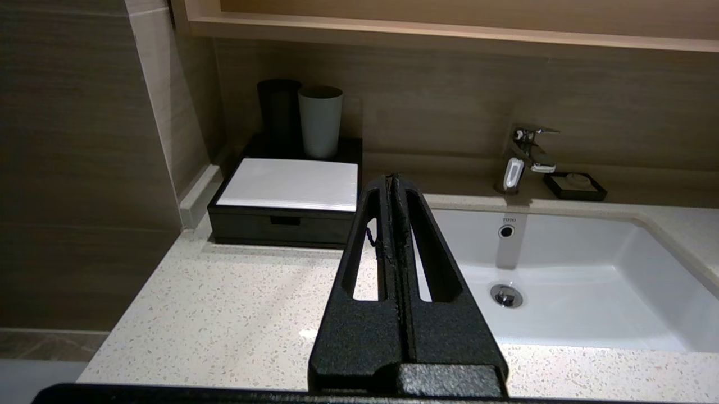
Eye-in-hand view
If you stretched a string from pixel <481, 375> straight to pixel <28, 37>, how long would it be? In metres, please. Tell me briefly.
I'd say 0.566 m.

Of pixel <330, 366> and the box near <286, 193>, which sits deeper in the scene? Tell me briefly.
The box near <286, 193> is deeper.

Which lies at a shorter distance from the camera: pixel <603, 270> or pixel <37, 247>? Tell me briefly.
Pixel <37, 247> is nearer.

Give me the depth of pixel <676, 207>. In metres, please. Tell me briefly.
Maybe 0.691 m.

